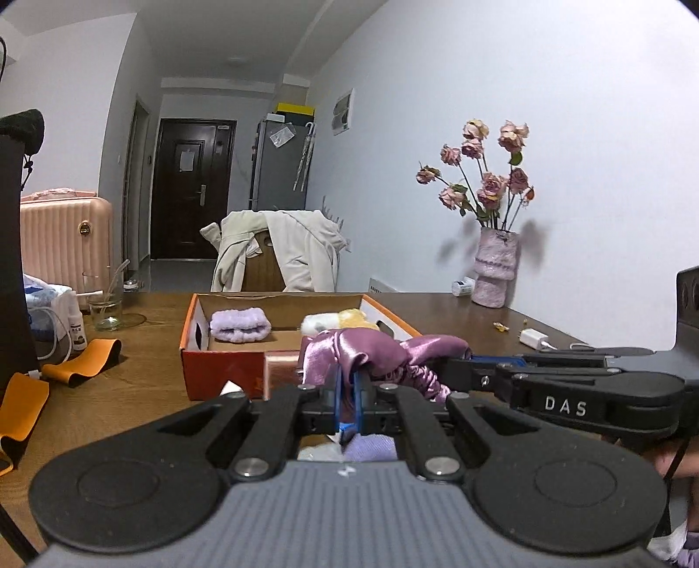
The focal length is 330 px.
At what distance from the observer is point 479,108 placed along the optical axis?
104.3 centimetres

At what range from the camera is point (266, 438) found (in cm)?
7.2

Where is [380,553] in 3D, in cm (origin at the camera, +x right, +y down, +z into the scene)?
(0.5, 3.9, 3.6)

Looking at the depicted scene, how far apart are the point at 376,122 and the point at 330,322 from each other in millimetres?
1688

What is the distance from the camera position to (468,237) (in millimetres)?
1171

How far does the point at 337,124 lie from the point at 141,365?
2496 millimetres

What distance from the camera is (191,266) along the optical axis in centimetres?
410.7

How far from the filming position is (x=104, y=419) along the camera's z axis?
275 mm

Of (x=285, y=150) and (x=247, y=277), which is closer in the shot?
(x=247, y=277)

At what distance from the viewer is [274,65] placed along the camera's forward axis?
3.26 m

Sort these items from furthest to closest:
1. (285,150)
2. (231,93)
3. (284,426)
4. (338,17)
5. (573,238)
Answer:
(231,93)
(285,150)
(338,17)
(573,238)
(284,426)

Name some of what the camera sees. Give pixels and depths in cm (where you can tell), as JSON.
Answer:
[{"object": "table", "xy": [131, 393], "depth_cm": 33.4}, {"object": "sponge", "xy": [282, 376]}, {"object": "scrunchie", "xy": [371, 354], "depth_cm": 15.3}]

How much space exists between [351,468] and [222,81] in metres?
5.02

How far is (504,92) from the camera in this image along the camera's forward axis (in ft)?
2.98

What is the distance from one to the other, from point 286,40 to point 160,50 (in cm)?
152.1

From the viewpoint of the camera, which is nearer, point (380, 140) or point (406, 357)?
point (406, 357)

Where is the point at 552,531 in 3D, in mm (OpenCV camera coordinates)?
(32, 38, 33)

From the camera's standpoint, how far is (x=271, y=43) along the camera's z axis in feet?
8.73
